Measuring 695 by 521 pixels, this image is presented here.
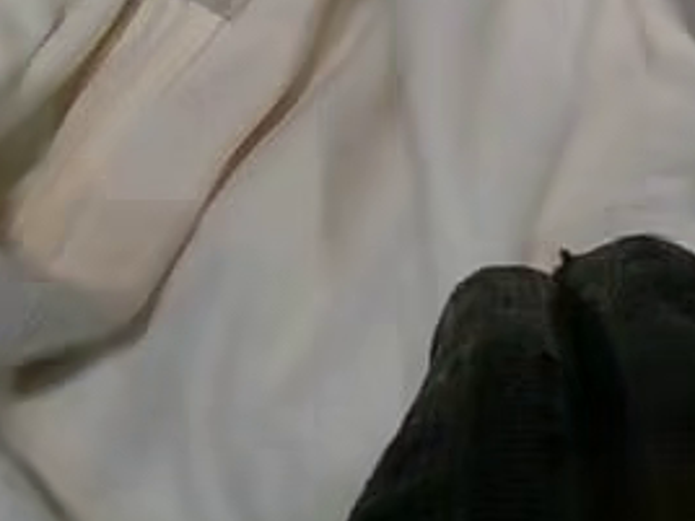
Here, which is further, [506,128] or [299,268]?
[506,128]

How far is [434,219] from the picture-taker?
0.162 m

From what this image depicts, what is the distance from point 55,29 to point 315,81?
0.042 metres

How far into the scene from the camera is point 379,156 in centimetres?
17.0

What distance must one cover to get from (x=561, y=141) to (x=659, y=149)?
0.074ft

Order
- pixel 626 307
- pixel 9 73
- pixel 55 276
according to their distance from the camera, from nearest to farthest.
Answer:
1. pixel 626 307
2. pixel 55 276
3. pixel 9 73

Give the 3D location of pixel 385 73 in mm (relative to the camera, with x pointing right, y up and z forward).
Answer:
(7, 32, 180)

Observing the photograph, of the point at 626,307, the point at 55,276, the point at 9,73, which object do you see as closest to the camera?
the point at 626,307

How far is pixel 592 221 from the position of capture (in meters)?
0.174

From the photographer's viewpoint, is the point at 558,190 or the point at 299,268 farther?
the point at 558,190

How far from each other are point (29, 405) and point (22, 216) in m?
0.025

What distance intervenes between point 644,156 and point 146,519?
0.357 feet

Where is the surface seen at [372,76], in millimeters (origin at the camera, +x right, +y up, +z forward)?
(5, 32, 179)

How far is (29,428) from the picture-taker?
5.12 inches

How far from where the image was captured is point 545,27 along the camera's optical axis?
7.53 inches

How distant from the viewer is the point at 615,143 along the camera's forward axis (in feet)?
0.609

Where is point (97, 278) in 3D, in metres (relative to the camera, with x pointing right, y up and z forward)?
(-0.032, -0.002, 0.140)

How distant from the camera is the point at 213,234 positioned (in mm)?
153

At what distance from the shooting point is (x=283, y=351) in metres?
0.145

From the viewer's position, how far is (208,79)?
17.1 centimetres
